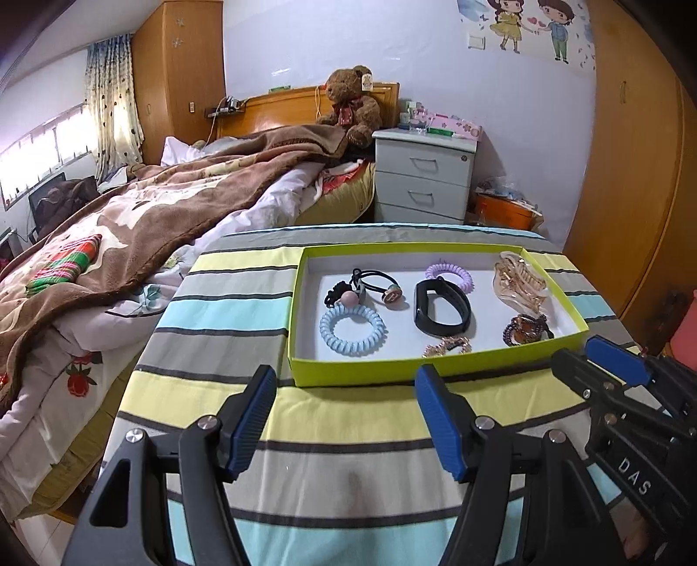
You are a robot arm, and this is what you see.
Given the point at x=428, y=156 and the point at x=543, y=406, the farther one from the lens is the point at x=428, y=156.
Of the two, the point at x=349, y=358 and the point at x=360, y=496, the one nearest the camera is the point at x=360, y=496.
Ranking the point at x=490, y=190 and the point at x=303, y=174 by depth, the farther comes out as the point at x=490, y=190.
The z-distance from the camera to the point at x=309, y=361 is 16.9 cm.
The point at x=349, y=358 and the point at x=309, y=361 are 4.8 cm apart.
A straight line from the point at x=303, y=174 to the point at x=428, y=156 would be 46.7 cm long.
